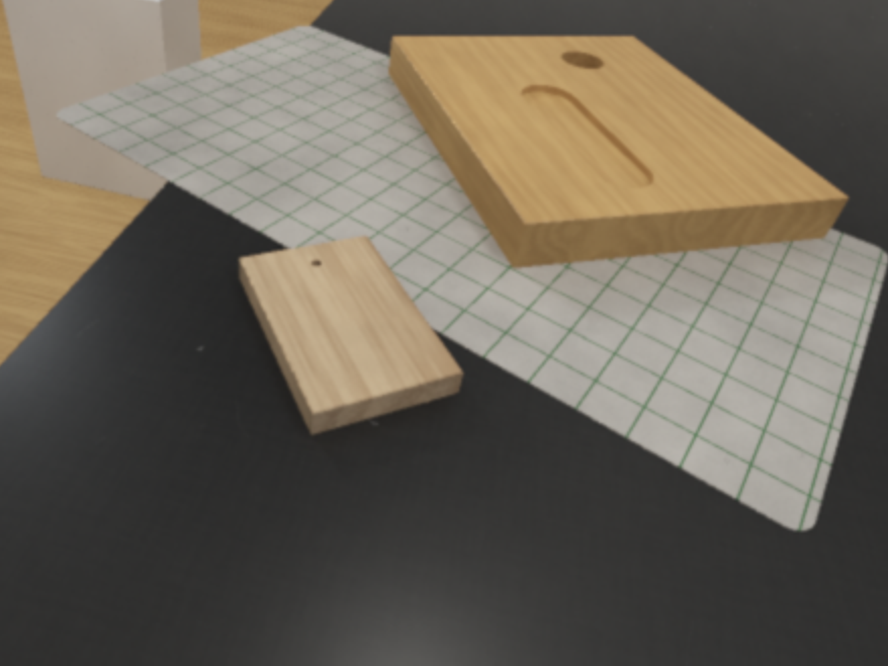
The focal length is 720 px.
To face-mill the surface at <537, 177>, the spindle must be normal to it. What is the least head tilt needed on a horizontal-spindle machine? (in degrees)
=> 90°
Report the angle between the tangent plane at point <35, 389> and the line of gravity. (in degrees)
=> 90°
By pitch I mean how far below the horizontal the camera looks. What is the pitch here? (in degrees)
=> 42°
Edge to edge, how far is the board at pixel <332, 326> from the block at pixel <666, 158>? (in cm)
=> 6 centimetres
